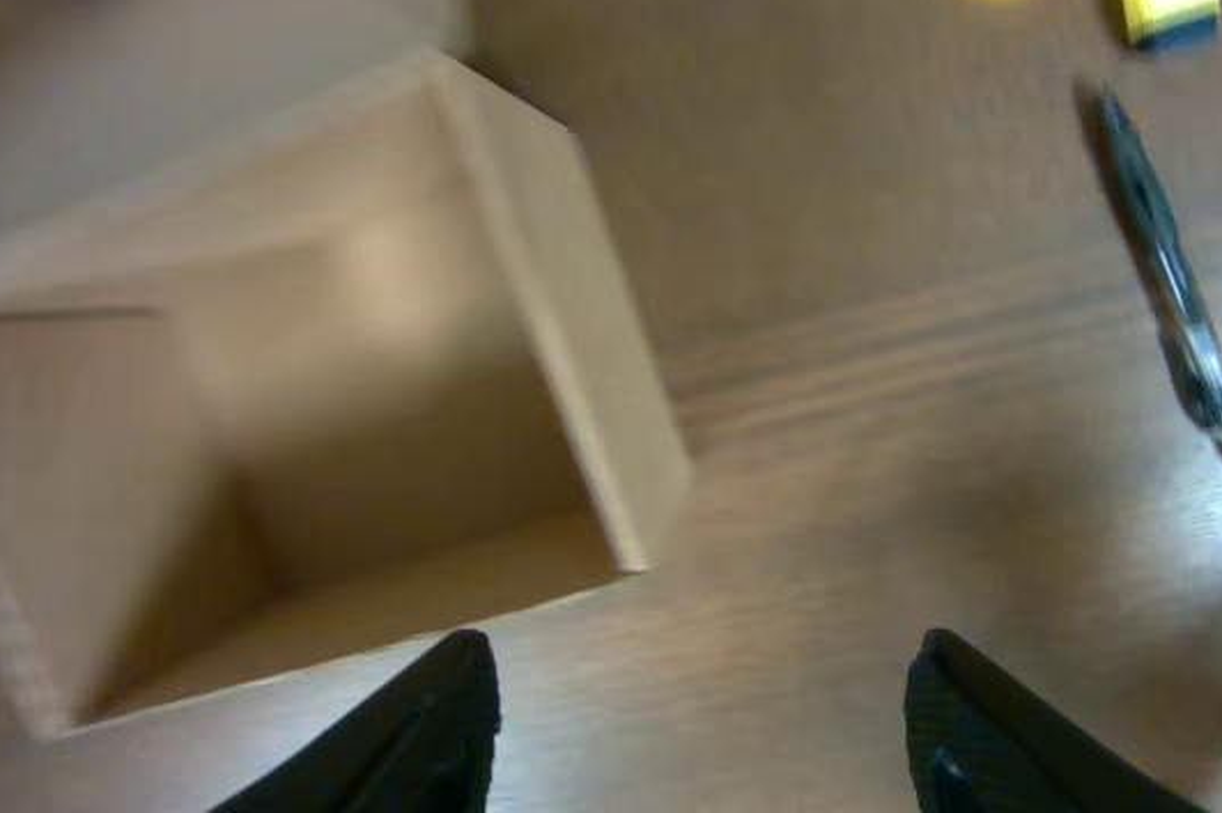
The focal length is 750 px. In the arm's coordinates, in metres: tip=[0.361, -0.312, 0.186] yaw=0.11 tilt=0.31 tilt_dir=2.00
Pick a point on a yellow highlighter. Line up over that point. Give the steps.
Yellow highlighter: at (1181, 28)
Where the gripper would land: (765, 411)
Error right in the picture ~ 0.131 m
Error up in the picture ~ 0.132 m
Picture right, in the arm's axes = (cos(yaw), sin(yaw)) = (cos(0.11), sin(0.11)) = (0.994, 0.110)
Picture up, in the arm's axes = (-sin(yaw), cos(yaw)) = (-0.110, 0.994)
Move = error right * picture right + error up * picture up = 0.131 * (0.994, 0.110) + 0.132 * (-0.110, 0.994) = (0.116, 0.146) m
New position = tip + move = (0.361, -0.312) + (0.116, 0.146) = (0.477, -0.166) m
Length of the move = sqrt(0.116**2 + 0.146**2) = 0.186 m
Lined up before the move (within 0.02 m)? 0.186 >= 0.02, so no
